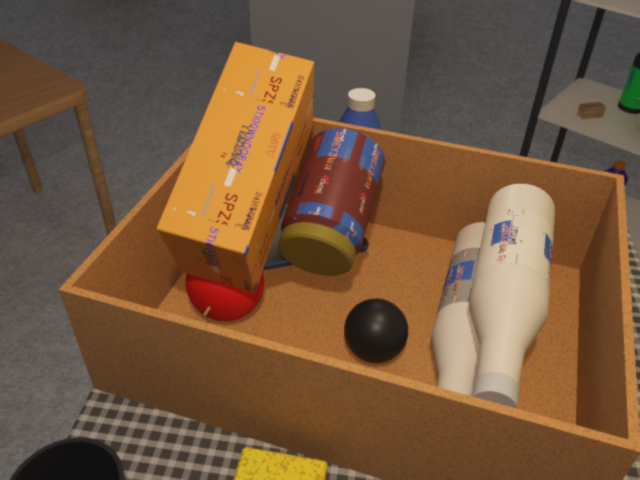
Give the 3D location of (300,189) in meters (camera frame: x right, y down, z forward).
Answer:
(-0.017, -0.044, 0.547)

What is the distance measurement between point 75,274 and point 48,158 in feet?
5.45

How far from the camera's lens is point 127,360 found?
0.49 meters

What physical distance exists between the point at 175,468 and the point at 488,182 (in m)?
0.39

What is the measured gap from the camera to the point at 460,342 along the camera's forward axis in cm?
51.2

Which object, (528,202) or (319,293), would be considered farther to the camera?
(319,293)

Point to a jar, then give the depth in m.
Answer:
[332,202], 0.528 m

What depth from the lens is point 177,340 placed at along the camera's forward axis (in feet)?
1.48

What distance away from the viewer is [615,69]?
99.65 inches

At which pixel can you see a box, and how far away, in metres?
(241,167), 0.472 metres

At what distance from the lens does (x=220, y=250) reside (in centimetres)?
45.5

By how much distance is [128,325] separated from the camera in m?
0.46

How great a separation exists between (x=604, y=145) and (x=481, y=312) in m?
1.85

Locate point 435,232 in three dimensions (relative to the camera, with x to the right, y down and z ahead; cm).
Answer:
(12.7, -0.8, 68.9)

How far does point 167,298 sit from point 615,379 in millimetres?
399

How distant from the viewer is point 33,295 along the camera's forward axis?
1522 millimetres

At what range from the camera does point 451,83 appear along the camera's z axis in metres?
2.41

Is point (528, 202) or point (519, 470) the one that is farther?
point (528, 202)

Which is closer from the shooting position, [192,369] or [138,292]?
[192,369]
